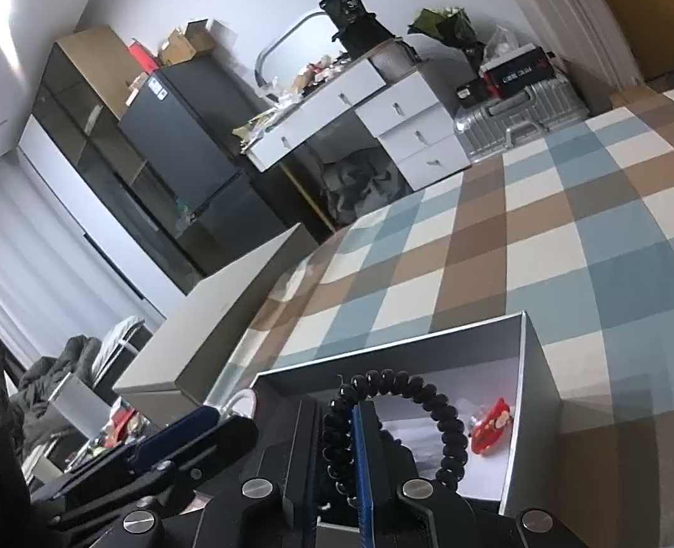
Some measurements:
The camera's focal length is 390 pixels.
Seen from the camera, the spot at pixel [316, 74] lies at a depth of one hundred sixty-eight centimetres.
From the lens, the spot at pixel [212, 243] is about two hundred fifty-two centimetres away.
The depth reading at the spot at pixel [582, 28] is one hundred centimetres.
